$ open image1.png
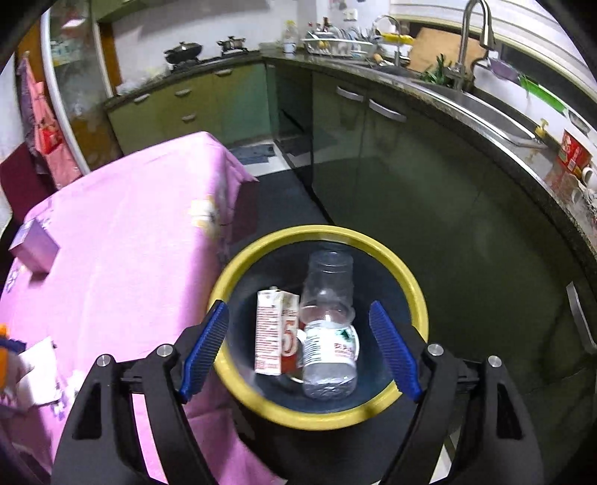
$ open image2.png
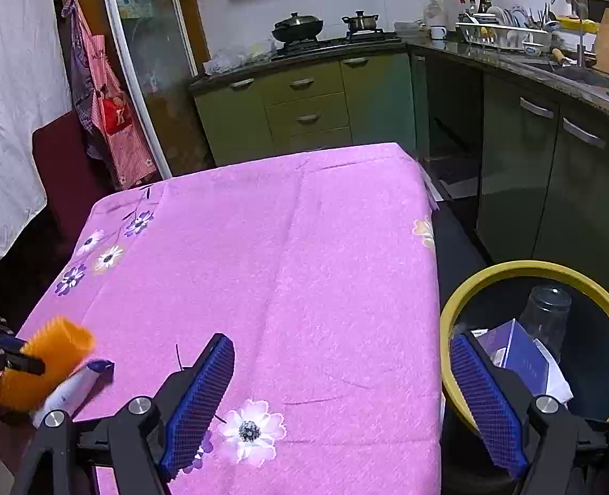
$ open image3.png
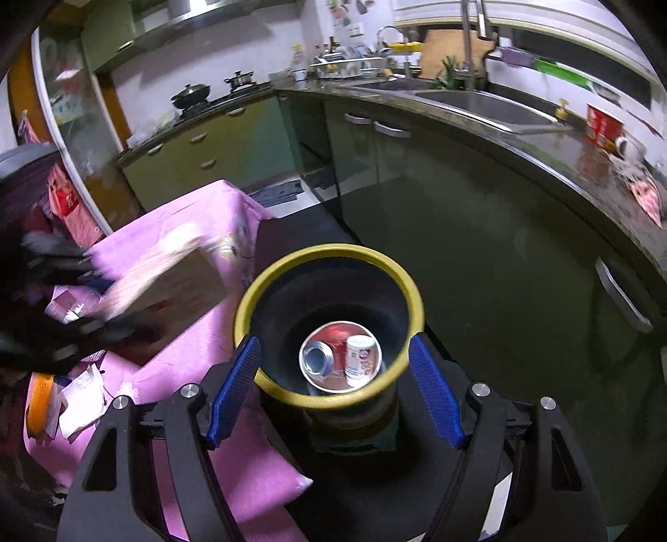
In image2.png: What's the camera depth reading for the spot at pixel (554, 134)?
I'd estimate 0.559 m.
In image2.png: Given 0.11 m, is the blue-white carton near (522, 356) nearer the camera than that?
No
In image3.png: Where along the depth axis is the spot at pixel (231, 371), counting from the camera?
0.088 m or so.
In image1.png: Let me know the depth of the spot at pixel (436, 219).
It's 0.442 m away.
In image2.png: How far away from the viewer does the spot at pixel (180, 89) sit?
About 1.587 m.
